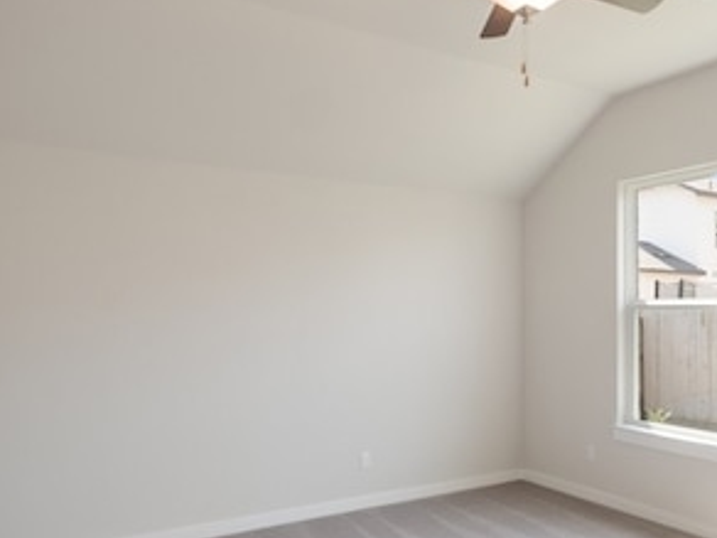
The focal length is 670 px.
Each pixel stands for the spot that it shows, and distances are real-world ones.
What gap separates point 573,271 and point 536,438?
4.86ft

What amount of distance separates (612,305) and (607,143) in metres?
1.23

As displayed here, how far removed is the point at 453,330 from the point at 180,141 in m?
2.42

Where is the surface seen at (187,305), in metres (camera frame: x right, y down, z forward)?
(-1.04, 0.26, 4.57)

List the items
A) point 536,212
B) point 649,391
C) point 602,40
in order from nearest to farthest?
point 602,40 < point 649,391 < point 536,212

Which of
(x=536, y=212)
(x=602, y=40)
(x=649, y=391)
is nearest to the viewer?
(x=602, y=40)

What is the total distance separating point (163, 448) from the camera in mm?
4445

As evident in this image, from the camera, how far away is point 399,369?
5168 mm

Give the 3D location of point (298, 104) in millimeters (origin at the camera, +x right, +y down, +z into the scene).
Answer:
(-322, -1000, 4353)

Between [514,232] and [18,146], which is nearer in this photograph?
[18,146]

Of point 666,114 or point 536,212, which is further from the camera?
point 536,212

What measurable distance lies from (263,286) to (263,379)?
2.10ft

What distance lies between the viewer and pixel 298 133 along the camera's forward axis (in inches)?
180

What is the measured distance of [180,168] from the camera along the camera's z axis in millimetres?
4611

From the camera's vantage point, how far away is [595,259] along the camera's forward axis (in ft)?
16.3

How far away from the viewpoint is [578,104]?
15.8 ft

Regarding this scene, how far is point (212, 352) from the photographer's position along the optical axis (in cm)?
462

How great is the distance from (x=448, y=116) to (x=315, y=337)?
1.82 metres

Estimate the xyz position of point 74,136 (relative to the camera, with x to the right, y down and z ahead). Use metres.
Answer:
(-1.57, -0.74, 4.31)

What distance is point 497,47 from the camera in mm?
4059

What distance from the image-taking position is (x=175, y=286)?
14.9 feet

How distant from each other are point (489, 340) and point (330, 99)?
2.40m

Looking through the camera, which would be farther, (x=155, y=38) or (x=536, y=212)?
(x=536, y=212)
